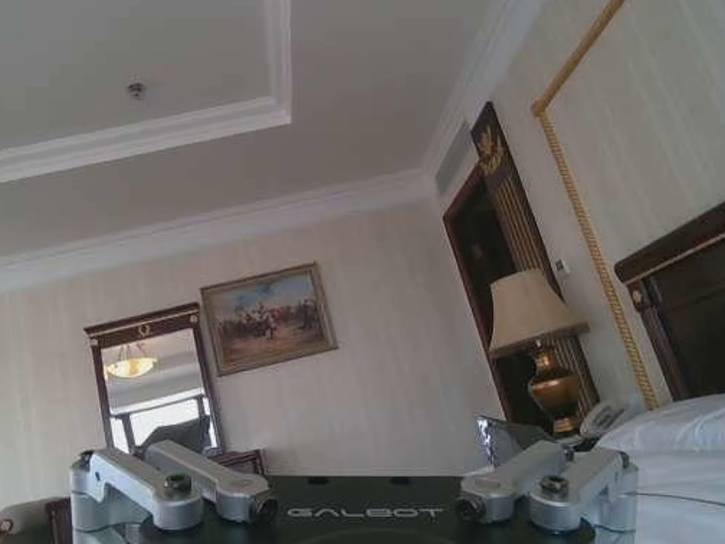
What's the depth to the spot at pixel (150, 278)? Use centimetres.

approx. 362.9 centimetres

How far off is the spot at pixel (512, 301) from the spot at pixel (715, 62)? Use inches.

approx. 44.2 inches

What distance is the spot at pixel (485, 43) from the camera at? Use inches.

approx. 110.6 inches

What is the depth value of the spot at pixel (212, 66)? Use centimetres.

approx. 260.9 centimetres

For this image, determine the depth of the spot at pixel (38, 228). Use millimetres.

approx. 3256 millimetres

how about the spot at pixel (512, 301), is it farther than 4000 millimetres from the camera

no

